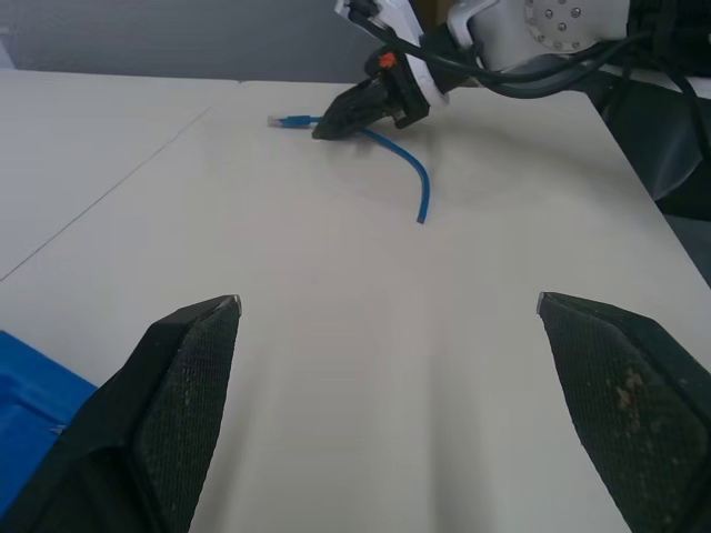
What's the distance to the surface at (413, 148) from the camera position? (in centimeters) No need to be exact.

39 centimeters

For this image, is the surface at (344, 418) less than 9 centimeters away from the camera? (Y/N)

N

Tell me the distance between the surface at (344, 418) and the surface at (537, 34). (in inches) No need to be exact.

11 inches

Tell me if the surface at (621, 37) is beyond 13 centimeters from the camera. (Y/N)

Y

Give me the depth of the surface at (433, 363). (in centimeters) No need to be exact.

21 centimeters

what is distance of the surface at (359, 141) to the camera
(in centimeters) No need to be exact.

40 centimeters

